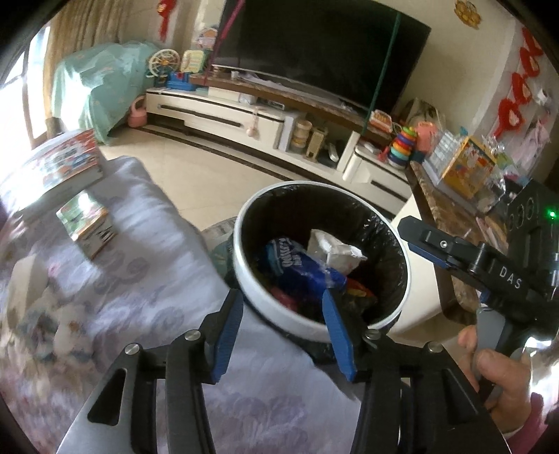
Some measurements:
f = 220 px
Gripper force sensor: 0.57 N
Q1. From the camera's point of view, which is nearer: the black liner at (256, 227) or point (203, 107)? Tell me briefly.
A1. Looks like the black liner at (256, 227).

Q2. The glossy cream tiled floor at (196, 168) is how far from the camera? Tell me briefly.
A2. 101.1 cm.

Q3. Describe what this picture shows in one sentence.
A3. A hand holds a black gripper over a living room scene, with a patterned cloth-covered surface on the left, a white bin holding crumpled wrappers in the middle, and a TV on a cabinet in the background.

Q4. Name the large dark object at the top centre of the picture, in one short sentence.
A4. It is a flat-screen television.

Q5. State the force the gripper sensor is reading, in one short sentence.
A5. The gripper force sensor reads 0.57 N.

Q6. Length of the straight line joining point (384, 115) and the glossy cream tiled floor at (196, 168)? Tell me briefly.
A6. It's about 102.4 cm.

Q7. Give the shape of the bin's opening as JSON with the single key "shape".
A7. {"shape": "round"}

